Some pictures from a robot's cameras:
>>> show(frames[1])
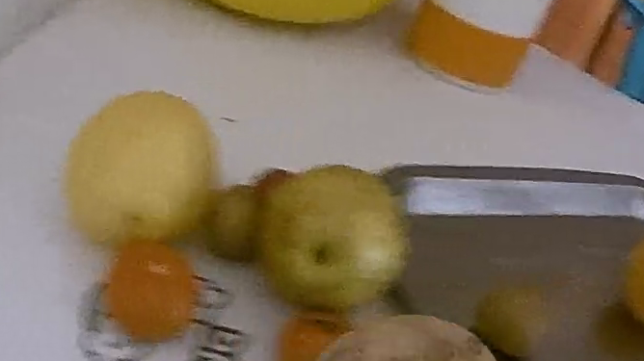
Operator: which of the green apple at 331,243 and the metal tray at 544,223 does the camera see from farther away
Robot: The metal tray.
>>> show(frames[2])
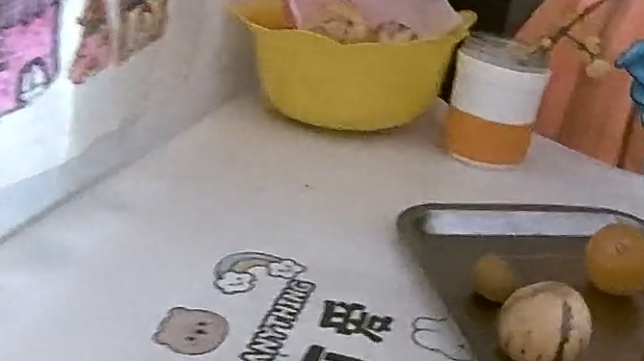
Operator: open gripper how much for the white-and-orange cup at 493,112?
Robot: Around 7.8 cm.
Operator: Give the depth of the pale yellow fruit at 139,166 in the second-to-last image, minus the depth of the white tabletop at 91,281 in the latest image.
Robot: -12.3 cm.
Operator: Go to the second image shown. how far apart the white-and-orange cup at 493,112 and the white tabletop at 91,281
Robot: Around 36.7 cm.
